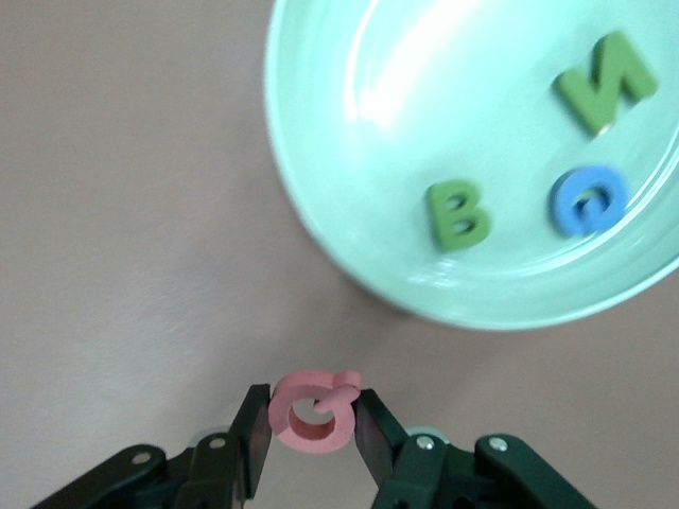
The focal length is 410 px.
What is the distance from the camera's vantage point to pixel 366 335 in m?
0.211

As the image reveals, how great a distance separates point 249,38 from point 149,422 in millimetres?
208

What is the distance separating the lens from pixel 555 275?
0.187m

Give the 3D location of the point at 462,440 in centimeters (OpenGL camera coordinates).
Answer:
(6.6, -10.1, -22.3)

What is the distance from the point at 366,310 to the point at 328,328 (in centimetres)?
2.2

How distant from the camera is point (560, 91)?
0.173 meters

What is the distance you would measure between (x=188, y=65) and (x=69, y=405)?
196 mm

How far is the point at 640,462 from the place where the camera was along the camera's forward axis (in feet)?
0.728

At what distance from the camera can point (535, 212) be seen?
18.7cm

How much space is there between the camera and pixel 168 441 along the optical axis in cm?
23.3

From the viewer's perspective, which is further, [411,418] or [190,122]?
[411,418]

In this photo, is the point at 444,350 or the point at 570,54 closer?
the point at 570,54

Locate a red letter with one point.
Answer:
[312, 408]

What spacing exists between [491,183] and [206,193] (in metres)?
0.134

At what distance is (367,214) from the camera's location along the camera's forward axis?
0.606ft

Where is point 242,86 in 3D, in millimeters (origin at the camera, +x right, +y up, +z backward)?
(-45, 77, -185)

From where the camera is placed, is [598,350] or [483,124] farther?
[598,350]

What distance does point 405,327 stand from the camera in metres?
0.209
